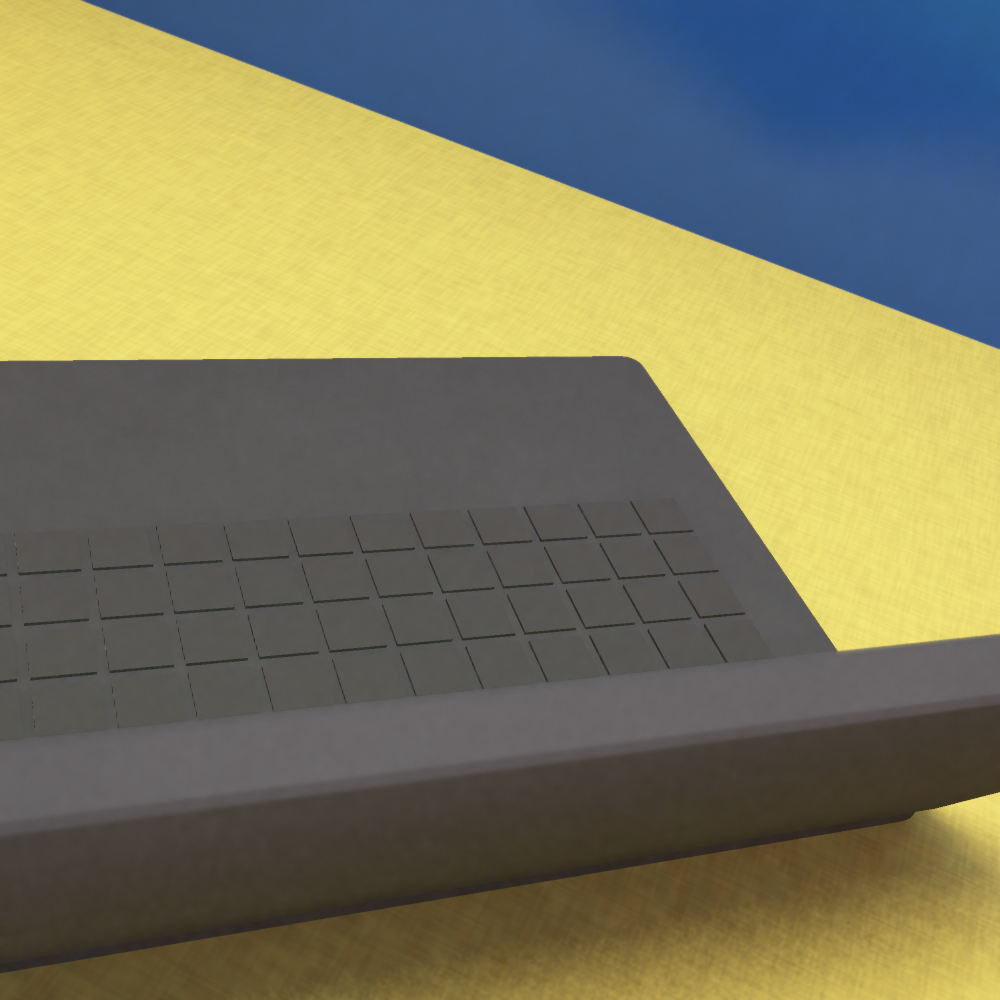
(1) 300 mm: is point (558, 539) farther than that from the camera? Answer yes or no.
Solution: yes
(2) Compare the depth of point (914, 393) and the laptop at pixel (403, 588); which is closer to the camera?
Solution: the laptop at pixel (403, 588)
(3) Depth to point (986, 598), please.
Solution: 465 mm
(4) Where along the depth axis is point (486, 641), counting from the camera?
Solution: 379 mm
